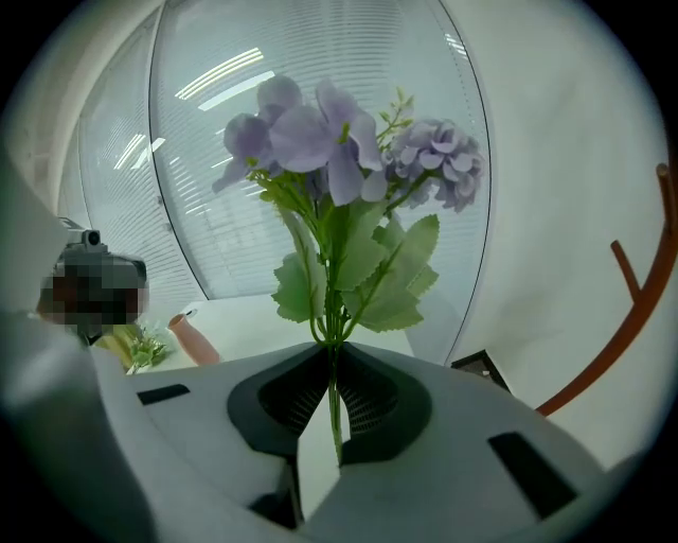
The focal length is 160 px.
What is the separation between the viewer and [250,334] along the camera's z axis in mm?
376

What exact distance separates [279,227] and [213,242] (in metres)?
0.253

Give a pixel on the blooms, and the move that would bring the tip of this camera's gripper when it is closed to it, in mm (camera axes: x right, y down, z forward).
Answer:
(317, 132), offset (-3, -120, -41)

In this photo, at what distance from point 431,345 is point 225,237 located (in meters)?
0.962

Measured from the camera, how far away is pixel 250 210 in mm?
411

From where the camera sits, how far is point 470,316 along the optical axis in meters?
0.560

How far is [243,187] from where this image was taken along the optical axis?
0.381 m

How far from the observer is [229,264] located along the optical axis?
1.622ft

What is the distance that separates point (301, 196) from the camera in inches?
3.52

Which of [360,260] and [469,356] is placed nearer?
[360,260]

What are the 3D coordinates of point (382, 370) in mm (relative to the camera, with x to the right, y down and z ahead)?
(22, 49, 66)

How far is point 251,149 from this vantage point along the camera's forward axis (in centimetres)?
6.8

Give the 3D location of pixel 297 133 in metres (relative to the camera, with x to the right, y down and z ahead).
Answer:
(-0.020, -0.066, 0.065)

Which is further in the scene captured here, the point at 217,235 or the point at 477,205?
the point at 217,235

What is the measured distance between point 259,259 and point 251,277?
8.3 centimetres

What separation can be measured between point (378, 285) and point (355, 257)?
0.022 metres

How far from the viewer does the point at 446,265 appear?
0.470 metres

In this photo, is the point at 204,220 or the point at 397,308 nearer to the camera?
the point at 397,308
